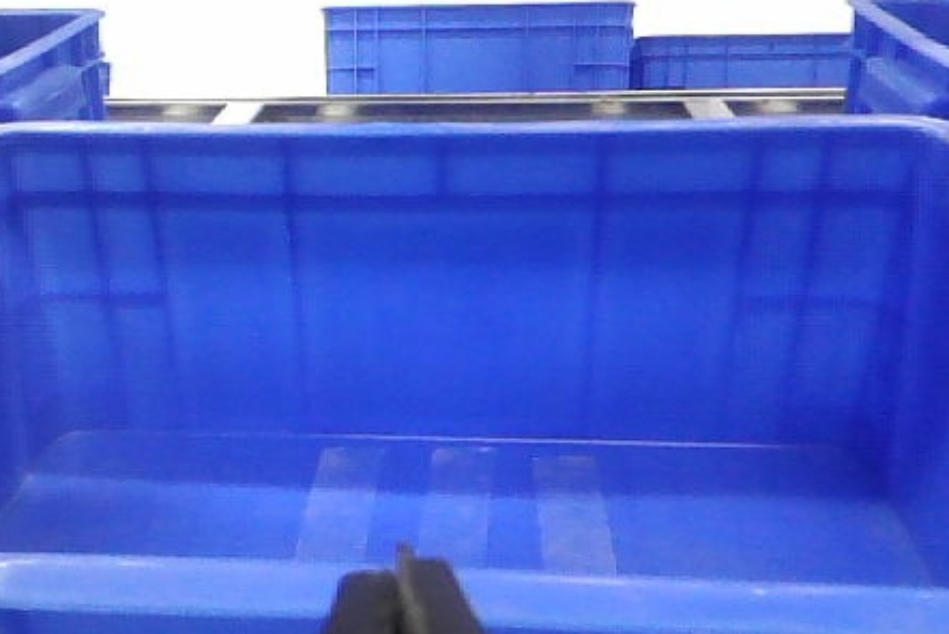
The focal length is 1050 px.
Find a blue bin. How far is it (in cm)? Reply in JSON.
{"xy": [434, 48], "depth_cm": 148.0}
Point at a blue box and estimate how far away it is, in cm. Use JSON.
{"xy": [763, 59], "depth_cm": 174.8}
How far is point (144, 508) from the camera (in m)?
0.489
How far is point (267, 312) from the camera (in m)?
0.508
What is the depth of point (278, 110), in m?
1.140
